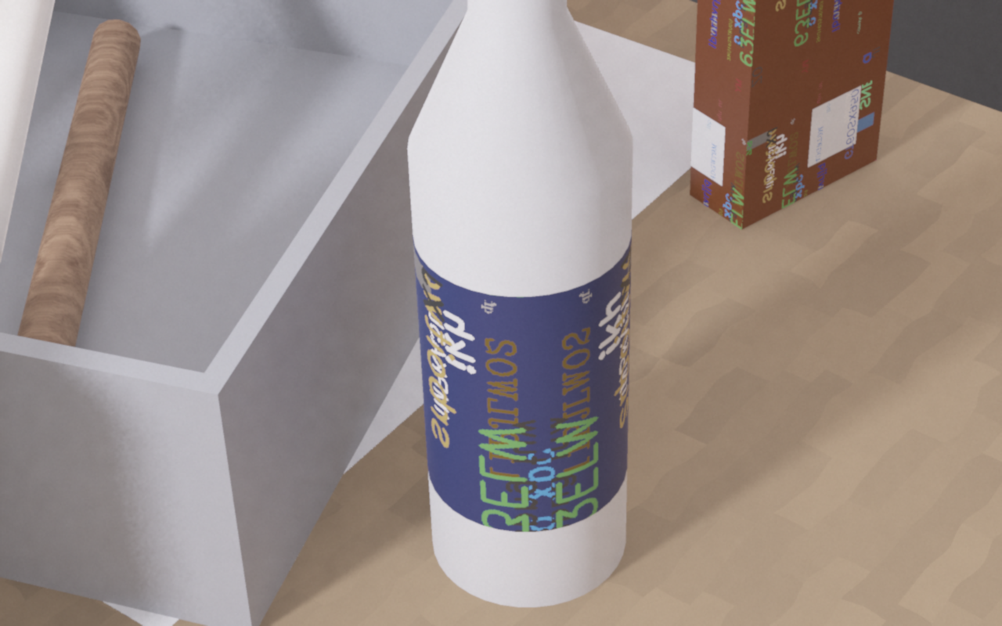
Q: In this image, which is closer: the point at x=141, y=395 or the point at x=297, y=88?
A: the point at x=141, y=395
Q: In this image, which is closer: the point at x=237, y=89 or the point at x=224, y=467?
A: the point at x=224, y=467
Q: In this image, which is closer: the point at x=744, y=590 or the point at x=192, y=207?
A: the point at x=744, y=590
